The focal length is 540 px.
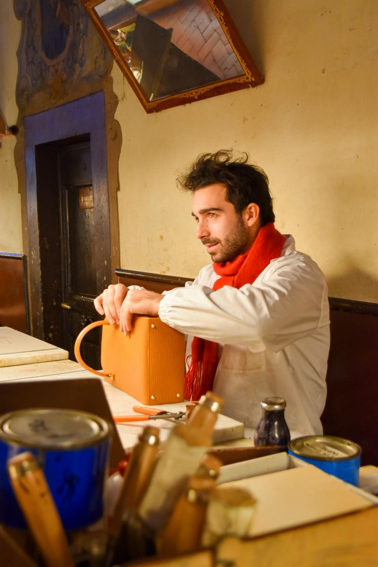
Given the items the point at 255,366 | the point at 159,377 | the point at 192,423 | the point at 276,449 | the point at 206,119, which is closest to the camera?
the point at 192,423

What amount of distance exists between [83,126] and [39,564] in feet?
12.7

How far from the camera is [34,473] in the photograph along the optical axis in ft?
1.78

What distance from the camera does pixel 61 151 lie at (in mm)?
4871

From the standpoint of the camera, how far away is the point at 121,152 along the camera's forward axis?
3.75 m

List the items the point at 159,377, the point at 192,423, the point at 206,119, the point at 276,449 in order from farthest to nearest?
the point at 206,119 → the point at 159,377 → the point at 276,449 → the point at 192,423

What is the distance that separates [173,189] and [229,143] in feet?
1.94

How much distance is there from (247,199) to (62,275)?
3009 millimetres

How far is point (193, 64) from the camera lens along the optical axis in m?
2.85

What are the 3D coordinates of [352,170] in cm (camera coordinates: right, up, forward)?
(68, 47, 225)

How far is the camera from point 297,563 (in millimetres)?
614

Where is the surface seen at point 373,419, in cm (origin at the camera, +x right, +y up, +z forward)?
(75, -55, 221)

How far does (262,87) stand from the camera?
103 inches

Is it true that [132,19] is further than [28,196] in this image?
No

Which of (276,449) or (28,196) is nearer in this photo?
(276,449)

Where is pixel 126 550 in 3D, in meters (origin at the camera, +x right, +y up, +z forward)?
(-0.07, -0.29, 0.59)

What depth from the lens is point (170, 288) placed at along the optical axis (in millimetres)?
3277

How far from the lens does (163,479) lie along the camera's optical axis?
58 cm

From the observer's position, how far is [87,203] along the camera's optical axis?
452cm

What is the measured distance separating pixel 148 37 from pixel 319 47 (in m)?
1.09

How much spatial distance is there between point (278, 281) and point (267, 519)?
1238 millimetres

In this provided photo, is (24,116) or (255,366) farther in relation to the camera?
(24,116)

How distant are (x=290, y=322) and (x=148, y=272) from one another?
1.85 meters
